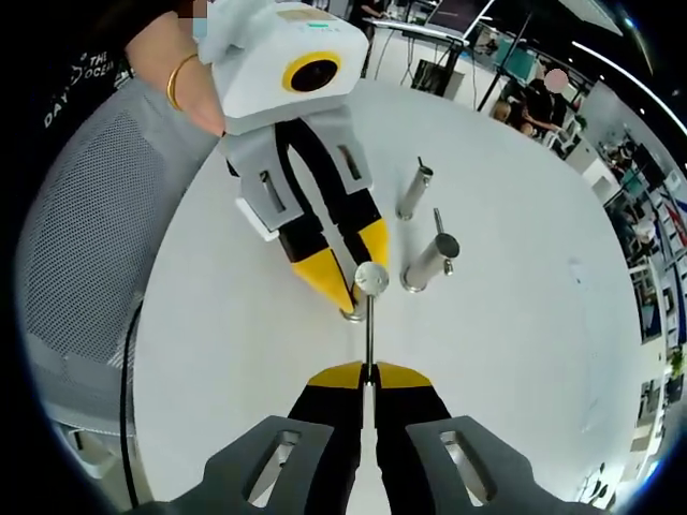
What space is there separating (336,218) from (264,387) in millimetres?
137

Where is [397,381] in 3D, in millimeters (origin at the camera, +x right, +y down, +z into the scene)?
(17, 50, 85)

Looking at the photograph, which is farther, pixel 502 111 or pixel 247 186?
pixel 502 111

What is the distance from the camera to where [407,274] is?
7.56 inches

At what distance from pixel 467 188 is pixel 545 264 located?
0.164 metres

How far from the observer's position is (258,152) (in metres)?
0.108

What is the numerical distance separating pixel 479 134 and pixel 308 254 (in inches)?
18.17

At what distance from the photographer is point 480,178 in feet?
0.970

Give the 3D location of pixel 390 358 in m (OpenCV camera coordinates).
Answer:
(0.026, 0.078, 0.170)

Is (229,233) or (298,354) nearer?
(298,354)

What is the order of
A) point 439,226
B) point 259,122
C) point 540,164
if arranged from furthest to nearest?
point 540,164 > point 439,226 > point 259,122

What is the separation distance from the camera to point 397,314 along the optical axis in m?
0.187

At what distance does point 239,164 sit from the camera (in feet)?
0.342

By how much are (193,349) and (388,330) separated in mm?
166

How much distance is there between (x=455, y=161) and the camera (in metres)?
0.302

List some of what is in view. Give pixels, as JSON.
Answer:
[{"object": "cotter pin", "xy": [367, 327]}]

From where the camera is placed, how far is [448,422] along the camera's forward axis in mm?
53

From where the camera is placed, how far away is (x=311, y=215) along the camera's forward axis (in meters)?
0.125
